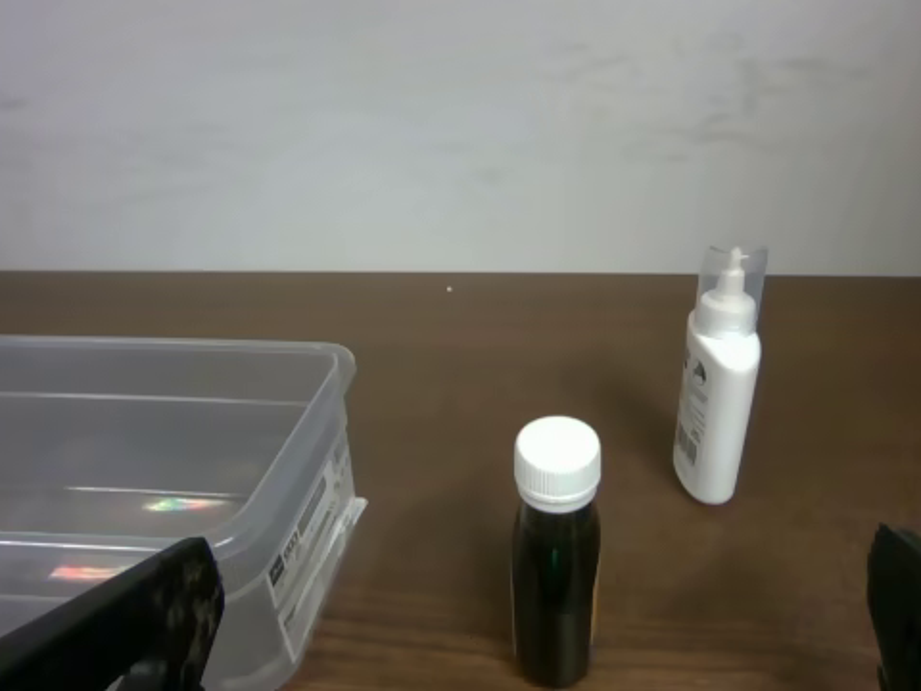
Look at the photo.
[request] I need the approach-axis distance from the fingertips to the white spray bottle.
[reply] 19.3 centimeters
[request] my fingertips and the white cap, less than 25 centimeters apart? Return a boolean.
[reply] True
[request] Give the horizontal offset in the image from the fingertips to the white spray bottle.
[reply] Right by 9.6 centimeters
